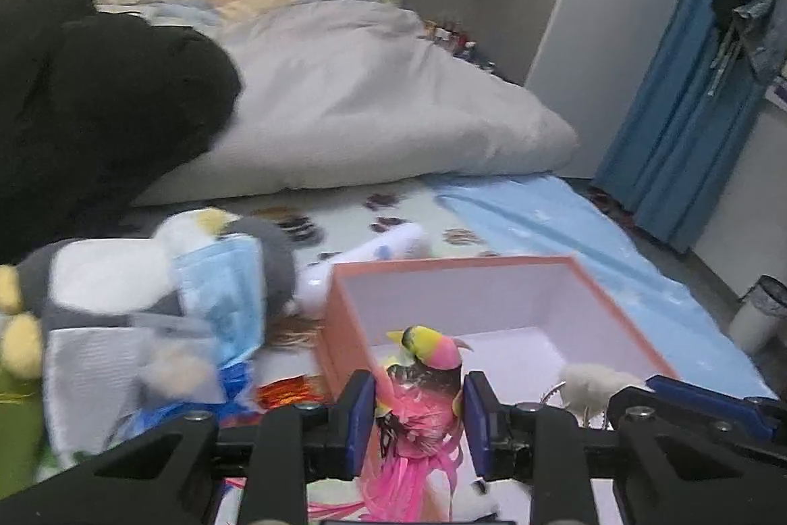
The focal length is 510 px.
how long the blue face mask at pixel x=219, y=276 is?
Approximately 11.3 cm

Tell me the distance between the blue face mask at pixel x=219, y=276 and the black coat at pixel x=36, y=111.
Approximately 32.2 cm

